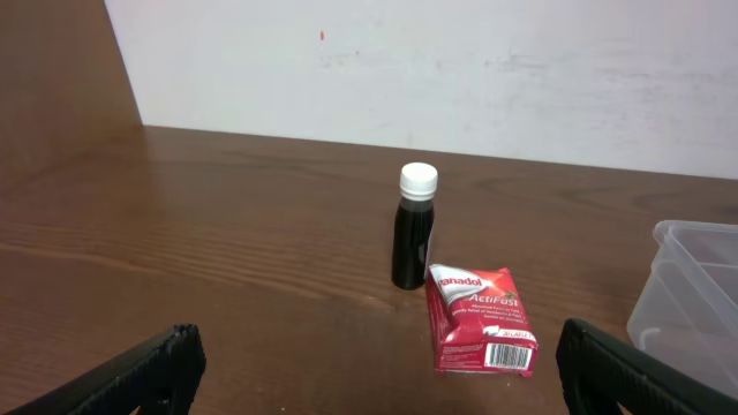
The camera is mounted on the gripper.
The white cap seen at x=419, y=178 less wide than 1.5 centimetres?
Nope
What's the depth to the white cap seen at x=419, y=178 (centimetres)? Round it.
30 centimetres
